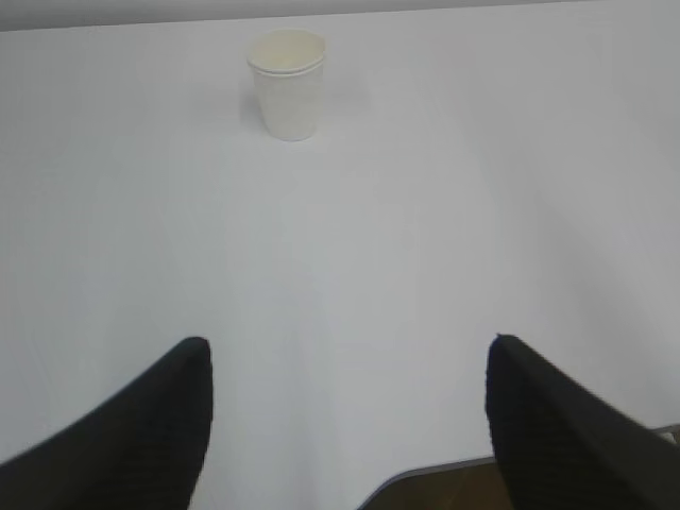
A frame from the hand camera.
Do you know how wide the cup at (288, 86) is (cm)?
6.2cm
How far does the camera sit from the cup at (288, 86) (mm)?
468mm
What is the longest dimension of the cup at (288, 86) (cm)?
10.3cm
